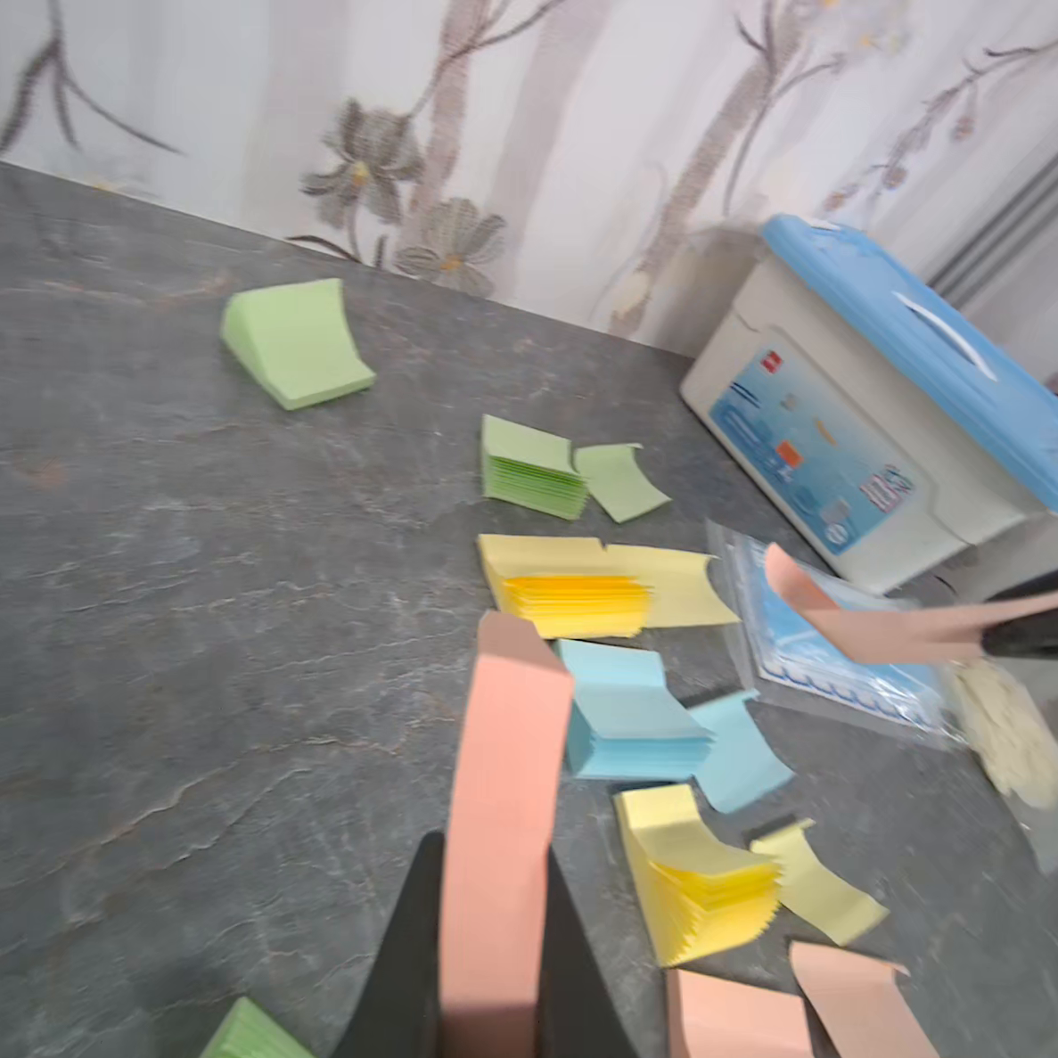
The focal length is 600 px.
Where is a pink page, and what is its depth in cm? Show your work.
Location: (471, 930)
Endpoints: (445, 838), (547, 848)
Apparent span = √((547 - 445)² + (848 - 838)²) = 102 px
True span ≈ 1.1 cm
Depth = focal length × true span / apparent span = 600 × 1.1 / 102 = 6.5 cm
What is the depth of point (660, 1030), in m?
0.275
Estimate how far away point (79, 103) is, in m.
0.421
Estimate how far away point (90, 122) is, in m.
0.429
